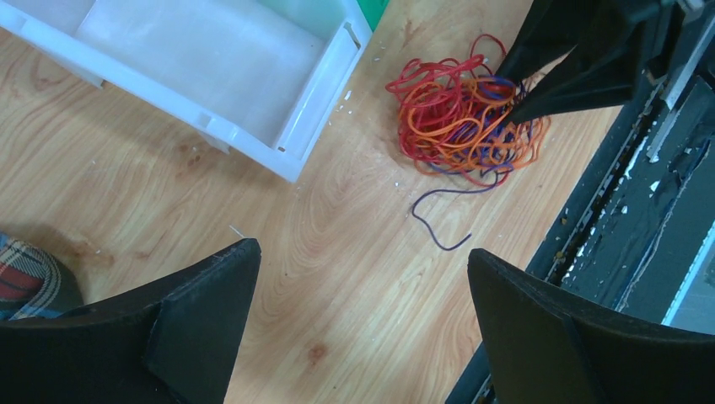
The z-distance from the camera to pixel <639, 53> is 0.184 m.
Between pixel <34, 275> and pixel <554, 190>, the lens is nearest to pixel <34, 275>.
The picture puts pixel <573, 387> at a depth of 0.073 m.
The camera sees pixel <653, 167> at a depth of 0.353 m.
